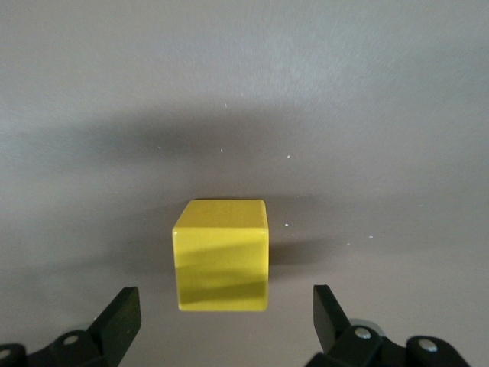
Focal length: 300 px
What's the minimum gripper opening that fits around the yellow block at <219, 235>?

About 0.050 meters

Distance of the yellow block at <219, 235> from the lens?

About 0.155 meters

